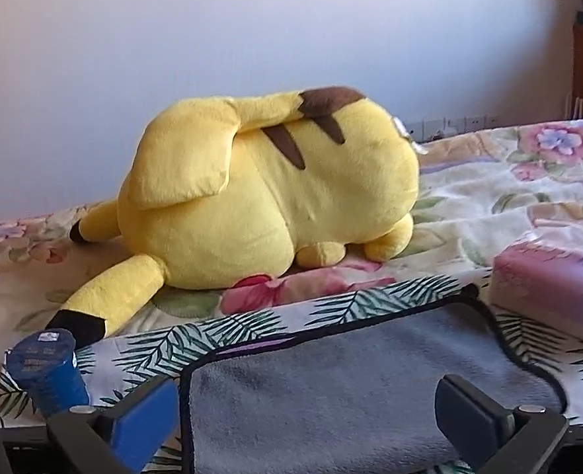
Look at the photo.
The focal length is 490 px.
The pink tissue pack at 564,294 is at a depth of 417 mm.
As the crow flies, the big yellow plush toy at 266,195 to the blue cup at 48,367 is 320 mm.
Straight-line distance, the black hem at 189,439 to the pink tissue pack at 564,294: 362 mm.
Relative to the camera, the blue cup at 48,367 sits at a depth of 370 mm.
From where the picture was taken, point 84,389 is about 419 mm away.
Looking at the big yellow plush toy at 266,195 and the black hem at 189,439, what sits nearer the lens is the black hem.
